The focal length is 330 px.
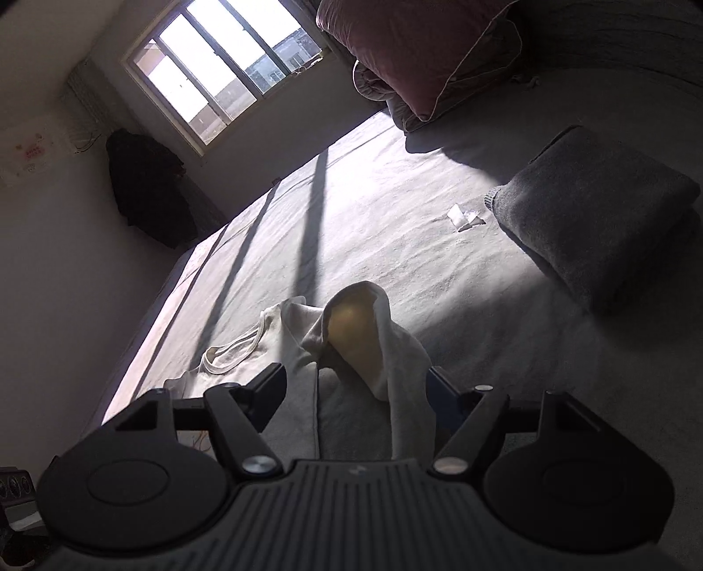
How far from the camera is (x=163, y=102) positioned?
82.48 inches

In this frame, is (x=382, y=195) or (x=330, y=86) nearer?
(x=382, y=195)

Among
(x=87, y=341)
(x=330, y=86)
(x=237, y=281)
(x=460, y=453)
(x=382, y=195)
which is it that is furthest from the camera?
(x=330, y=86)

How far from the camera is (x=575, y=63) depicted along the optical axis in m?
0.45

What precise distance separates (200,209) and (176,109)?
948 millimetres

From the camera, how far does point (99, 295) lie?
168.1 centimetres

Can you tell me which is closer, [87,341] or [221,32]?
[87,341]

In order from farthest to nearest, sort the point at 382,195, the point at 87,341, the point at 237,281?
the point at 87,341 → the point at 237,281 → the point at 382,195

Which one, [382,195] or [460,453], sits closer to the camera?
[460,453]

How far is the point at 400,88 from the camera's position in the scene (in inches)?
25.30

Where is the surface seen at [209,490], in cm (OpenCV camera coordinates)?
(-2.6, 3.6, 4.6)

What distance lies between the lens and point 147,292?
206.5 cm

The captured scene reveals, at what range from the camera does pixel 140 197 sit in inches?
81.12

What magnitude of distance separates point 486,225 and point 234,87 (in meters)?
2.66

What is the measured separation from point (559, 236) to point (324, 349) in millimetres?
272

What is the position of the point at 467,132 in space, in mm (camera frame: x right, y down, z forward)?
(220, -313, 561)

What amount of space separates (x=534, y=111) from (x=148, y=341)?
1.33 metres

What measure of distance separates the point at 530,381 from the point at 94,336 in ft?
7.26

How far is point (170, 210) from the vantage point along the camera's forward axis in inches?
86.17

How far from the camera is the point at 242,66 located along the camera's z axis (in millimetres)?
2058

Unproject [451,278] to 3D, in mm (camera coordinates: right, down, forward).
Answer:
(99, -14, 330)

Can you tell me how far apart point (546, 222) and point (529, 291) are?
6.2 centimetres

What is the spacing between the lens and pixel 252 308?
0.60 meters
